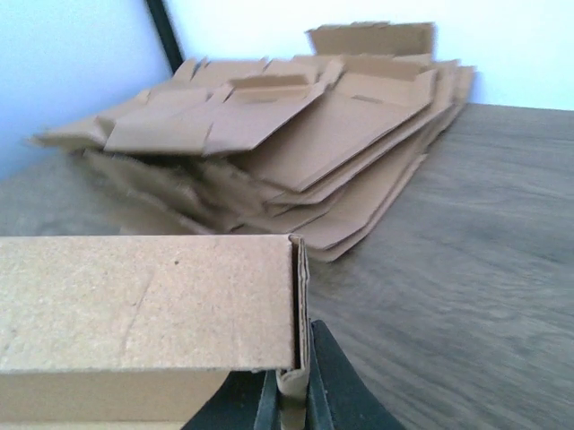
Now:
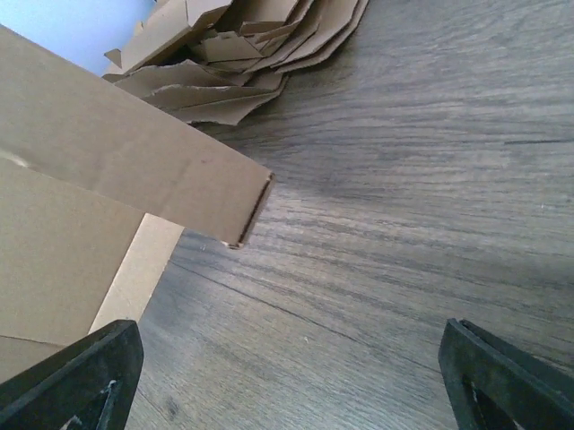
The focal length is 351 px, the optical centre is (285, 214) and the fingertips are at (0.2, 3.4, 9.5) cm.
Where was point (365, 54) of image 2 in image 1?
[371, 270]
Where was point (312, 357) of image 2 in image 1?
out of view
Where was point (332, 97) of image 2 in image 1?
[324, 302]
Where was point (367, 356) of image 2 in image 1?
out of view
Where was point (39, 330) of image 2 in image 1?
out of view
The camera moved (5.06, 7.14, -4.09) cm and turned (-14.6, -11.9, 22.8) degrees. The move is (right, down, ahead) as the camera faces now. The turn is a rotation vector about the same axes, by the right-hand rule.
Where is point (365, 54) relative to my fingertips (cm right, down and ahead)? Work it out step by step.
Same point in image 1: (371, 270)
Lens distortion: small
Corrected for the turn = (371, 270) rotated by (14.6, 11.9, -22.8) degrees = (451, 127)
Disparity in x = 451 - 365 = 86 px
Pixels from centre = 451 - 285 = 166 px
Depth = (focal length × move right - pixels from centre × move ahead) / disparity = (351 × 5.06 - 166 × (-4.09)) / 86 = (1776.06 - (-678.94)) / 86 = 2455 / 86 = 28.5 cm
Right of the camera ≈ 6.6 cm
Down from the camera ≈ -13.2 cm
Offset = (right, down, depth) - fingertips = (6.6, -13.2, 28.5) - (0.2, 3.4, 9.5) = (6.4, -16.6, 19.0) cm
Between the fingers? no
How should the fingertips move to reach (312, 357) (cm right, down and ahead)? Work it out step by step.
Same point in image 1: out of view, so can't triangulate
Depth ≈ 19.6 cm
Right of the camera = (x - centre x) × depth / focal length = (312 - 285) × 19.6 / 351 = 1.5 cm
Down from the camera = (y - centre y) × depth / focal length = (357 - 214) × 19.6 / 351 = 8.0 cm
Offset = (right, down, depth) - fingertips = (1.5, 8.0, 19.6) - (0.2, 3.4, 9.5) = (1.3, 4.6, 10.1) cm
Between the fingers? no
